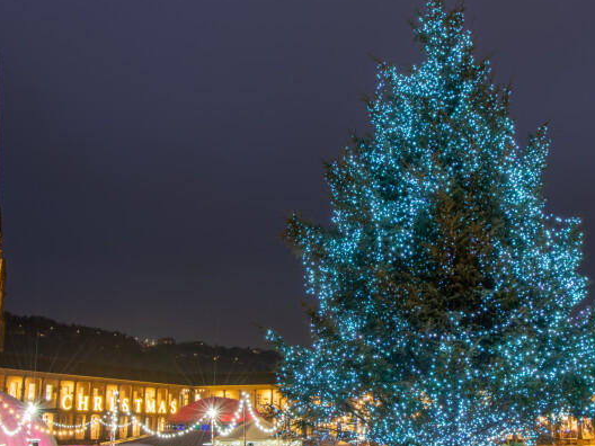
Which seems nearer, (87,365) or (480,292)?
(480,292)

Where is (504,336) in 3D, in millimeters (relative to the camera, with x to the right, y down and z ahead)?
(3832, 2101, 13860)

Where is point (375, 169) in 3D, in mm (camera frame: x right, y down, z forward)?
(1715, -1169, 16458)

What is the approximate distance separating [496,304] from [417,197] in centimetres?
259

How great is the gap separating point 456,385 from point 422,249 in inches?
110

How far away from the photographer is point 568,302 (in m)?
15.6

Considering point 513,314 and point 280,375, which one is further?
point 280,375

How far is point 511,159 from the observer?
50.6 ft

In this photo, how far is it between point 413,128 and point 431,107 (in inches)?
23.2

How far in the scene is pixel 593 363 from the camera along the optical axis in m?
15.6

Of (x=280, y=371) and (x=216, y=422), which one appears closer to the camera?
(x=280, y=371)

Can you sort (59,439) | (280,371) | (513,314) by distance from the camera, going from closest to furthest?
(513,314) → (280,371) → (59,439)

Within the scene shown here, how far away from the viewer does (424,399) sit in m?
14.4

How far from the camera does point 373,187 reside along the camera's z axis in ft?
52.3

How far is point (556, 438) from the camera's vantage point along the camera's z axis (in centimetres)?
4634

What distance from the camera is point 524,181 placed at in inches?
633

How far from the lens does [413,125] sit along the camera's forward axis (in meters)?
16.1

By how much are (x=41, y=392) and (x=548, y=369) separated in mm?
61191

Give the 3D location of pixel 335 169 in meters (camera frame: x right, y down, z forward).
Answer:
(0.86, -1.21, 17.04)

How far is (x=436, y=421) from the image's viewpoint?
46.3ft

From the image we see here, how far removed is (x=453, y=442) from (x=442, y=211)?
174 inches

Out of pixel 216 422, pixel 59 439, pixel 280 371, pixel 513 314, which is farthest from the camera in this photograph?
pixel 59 439

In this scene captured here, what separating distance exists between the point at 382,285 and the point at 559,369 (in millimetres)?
4006
